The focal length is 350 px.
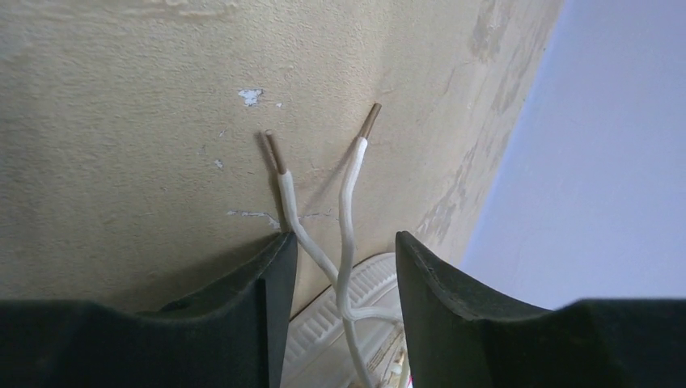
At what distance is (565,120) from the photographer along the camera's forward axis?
1.609ft

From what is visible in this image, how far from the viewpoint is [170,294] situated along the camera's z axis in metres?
0.114

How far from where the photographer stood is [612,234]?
0.494 meters

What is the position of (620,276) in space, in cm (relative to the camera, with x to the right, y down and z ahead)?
(39.2, 11.1, 50.2)

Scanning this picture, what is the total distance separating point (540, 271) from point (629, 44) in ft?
1.114

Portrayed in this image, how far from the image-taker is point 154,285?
0.107 meters

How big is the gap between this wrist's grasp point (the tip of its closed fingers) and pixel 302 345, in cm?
6.0

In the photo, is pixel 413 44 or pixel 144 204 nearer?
pixel 144 204

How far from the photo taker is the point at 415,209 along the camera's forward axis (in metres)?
0.285

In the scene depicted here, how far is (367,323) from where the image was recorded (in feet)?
0.611

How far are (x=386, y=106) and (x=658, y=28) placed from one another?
44.8cm

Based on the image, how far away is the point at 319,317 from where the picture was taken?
18.0cm

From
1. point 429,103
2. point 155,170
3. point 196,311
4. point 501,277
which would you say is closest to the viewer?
point 196,311

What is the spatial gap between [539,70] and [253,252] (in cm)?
48.8

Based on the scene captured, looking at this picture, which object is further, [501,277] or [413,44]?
[501,277]

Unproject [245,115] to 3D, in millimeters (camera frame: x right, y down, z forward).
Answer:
(-32, -26, 109)

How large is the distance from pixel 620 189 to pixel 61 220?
1.933 ft

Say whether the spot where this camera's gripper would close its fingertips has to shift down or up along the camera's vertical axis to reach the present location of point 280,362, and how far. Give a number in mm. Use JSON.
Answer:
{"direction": "down", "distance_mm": 36}

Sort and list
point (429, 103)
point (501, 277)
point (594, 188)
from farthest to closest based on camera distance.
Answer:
point (501, 277) → point (594, 188) → point (429, 103)

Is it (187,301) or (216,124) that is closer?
(187,301)

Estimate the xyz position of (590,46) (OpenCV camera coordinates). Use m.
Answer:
(0.313, -0.200, 0.452)

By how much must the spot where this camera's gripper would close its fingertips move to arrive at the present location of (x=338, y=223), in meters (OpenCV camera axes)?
(-0.004, -0.003, 0.038)

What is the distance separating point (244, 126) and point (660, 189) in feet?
1.817

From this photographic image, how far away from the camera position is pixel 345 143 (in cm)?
16.1

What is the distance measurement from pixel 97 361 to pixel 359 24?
0.435ft

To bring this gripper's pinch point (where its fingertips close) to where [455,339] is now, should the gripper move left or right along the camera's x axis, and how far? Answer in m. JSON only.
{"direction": "right", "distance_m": 0.021}

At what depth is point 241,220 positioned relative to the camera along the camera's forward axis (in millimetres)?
127
